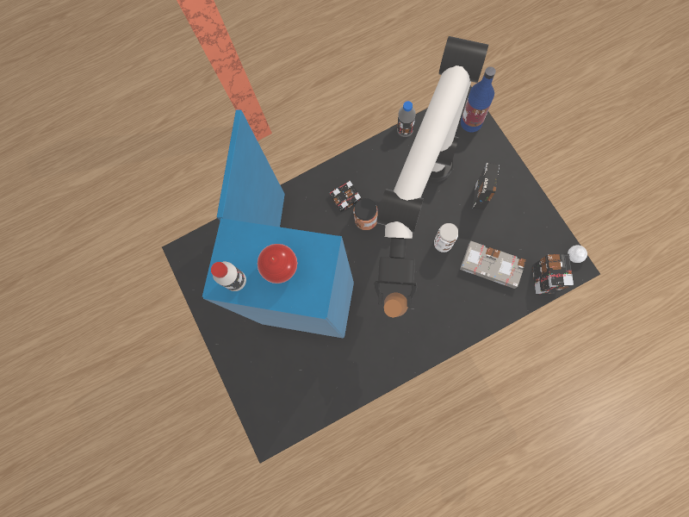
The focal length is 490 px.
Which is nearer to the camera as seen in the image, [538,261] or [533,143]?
[538,261]

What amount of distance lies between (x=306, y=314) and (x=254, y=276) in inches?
5.60

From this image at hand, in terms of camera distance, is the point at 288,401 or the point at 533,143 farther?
the point at 533,143

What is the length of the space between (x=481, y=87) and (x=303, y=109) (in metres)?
1.528

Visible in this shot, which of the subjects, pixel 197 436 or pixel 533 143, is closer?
pixel 197 436

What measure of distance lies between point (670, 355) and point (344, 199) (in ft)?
6.155

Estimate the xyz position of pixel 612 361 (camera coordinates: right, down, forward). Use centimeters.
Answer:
(131.6, 50.5, 240.9)

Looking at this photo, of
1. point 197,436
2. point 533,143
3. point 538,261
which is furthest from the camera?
point 533,143

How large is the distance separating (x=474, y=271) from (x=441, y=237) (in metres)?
0.176

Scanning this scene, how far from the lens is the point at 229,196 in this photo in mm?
1143

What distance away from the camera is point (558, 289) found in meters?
1.491

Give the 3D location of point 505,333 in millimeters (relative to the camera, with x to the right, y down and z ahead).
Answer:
(809, 379, 2473)

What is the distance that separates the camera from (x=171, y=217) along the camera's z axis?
2.736m

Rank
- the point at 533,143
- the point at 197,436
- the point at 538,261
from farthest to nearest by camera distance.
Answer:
the point at 533,143 > the point at 197,436 > the point at 538,261

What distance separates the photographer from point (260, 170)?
138.0cm

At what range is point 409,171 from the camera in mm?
1245

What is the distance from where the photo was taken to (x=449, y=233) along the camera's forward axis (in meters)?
1.500

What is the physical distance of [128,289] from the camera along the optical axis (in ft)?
8.718

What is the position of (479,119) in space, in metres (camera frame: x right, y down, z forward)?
(0.449, -0.463, 1.636)

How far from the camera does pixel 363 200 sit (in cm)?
157.0

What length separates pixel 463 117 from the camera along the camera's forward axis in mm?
1677

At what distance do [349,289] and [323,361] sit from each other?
0.874 ft

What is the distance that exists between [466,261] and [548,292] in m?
0.271
